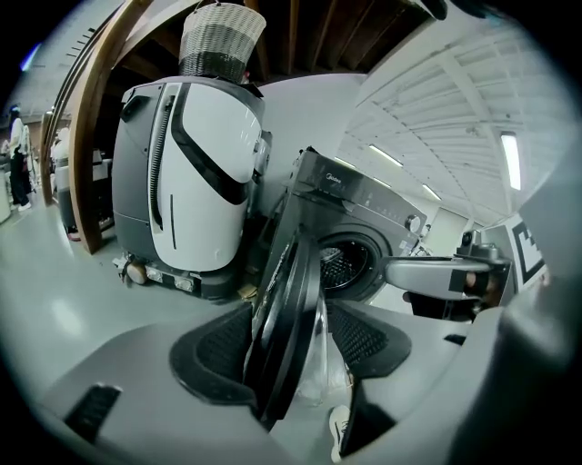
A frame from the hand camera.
Which one's nearer, the point at (198,280) or the point at (201,154)? Return JSON.
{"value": "point at (201,154)"}

Which is nearer to the camera, would you say: the point at (290,131) or the point at (180,184)? Return JSON.
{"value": "point at (180,184)"}

Is the point at (382,212) set back farther from the camera than the point at (196,225)? Return JSON.
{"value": false}

